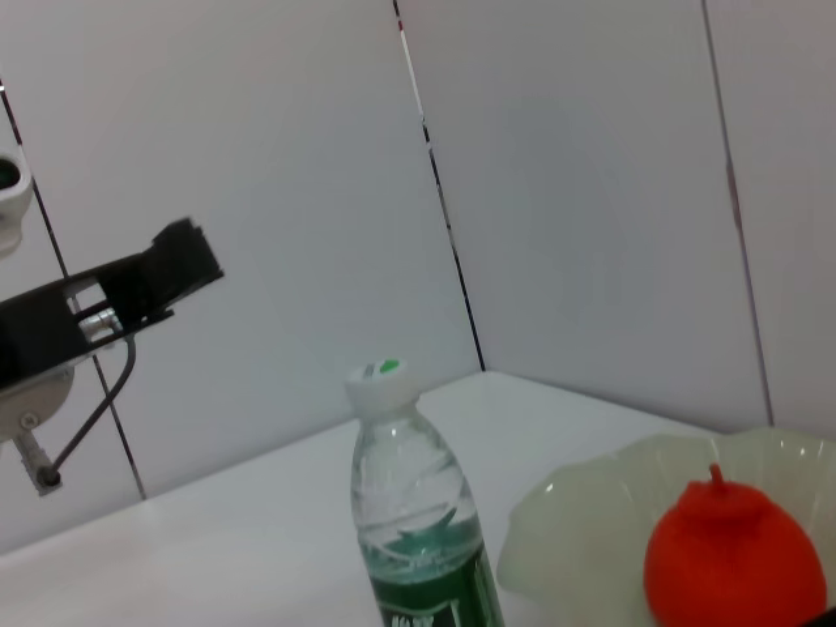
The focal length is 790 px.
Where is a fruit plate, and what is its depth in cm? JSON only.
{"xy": [579, 534], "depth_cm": 46.9}
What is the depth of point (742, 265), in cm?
57.5
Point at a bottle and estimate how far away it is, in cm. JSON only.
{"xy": [419, 532], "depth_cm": 36.4}
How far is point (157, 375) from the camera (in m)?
0.798
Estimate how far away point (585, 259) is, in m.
0.723
